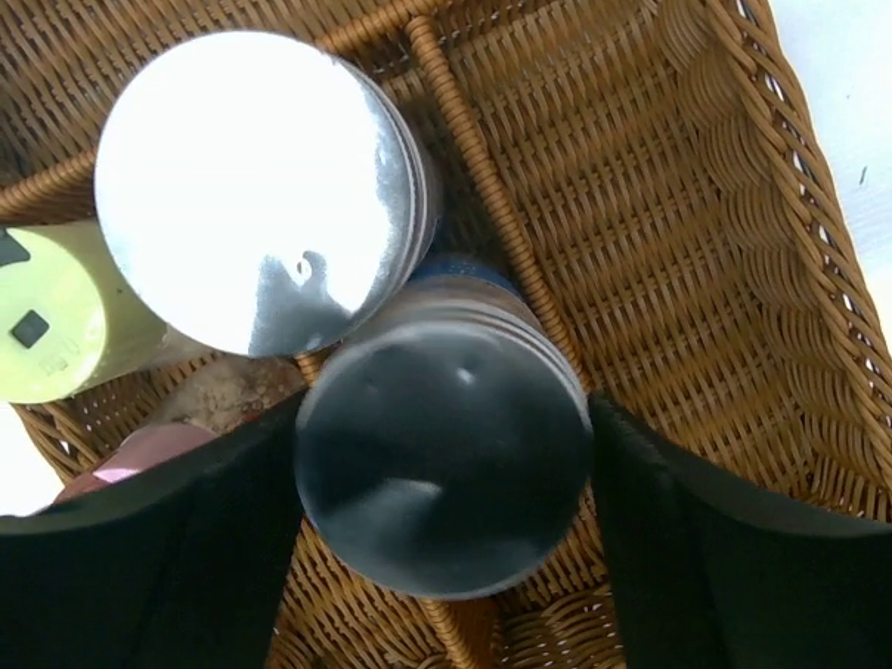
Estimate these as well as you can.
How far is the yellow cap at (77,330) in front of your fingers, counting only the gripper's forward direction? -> about 1.2 cm
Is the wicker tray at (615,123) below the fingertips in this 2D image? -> no
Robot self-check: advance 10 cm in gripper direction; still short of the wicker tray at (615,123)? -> yes
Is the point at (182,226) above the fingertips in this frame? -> yes
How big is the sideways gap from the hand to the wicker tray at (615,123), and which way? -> right 6.4 cm
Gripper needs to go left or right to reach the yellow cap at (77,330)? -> left
